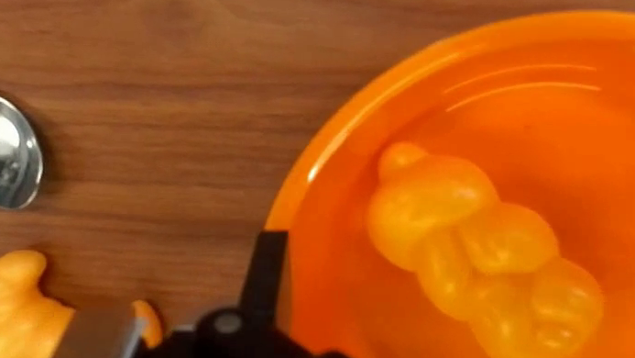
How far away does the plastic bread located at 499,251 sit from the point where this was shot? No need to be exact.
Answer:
20 centimetres
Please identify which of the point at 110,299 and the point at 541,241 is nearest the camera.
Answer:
The point at 541,241
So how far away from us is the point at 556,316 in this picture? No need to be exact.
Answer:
20 centimetres
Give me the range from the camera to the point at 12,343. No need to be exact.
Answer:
23 centimetres
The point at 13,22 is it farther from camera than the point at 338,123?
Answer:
Yes
